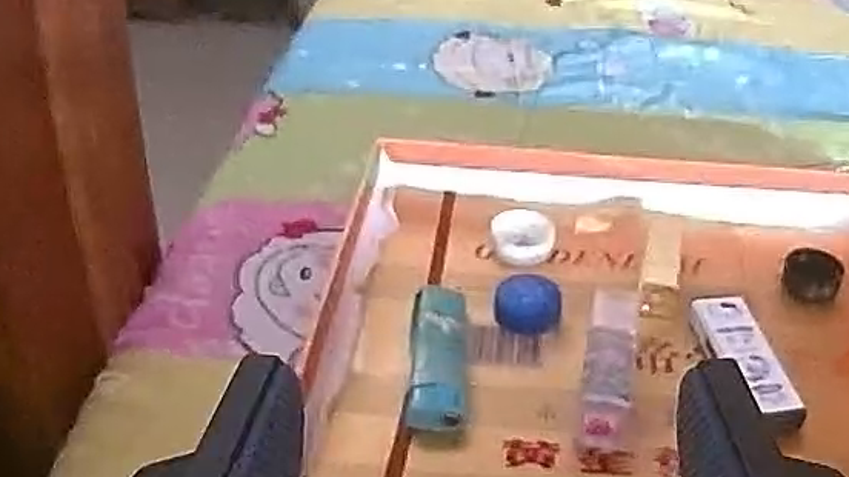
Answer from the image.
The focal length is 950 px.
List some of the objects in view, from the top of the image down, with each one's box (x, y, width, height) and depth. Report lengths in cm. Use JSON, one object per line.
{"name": "white bottle cap", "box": [489, 209, 68, 59], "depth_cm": 46.2}
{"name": "black bottle cap", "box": [780, 248, 64, 58], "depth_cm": 43.4}
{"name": "blue bottle cap", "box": [494, 274, 67, 61], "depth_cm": 40.7}
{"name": "teal cylindrical object", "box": [403, 285, 65, 147], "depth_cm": 34.9}
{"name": "clear plastic bottle", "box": [577, 289, 61, 163], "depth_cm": 34.5}
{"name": "white rectangular box", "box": [689, 295, 117, 124], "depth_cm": 39.5}

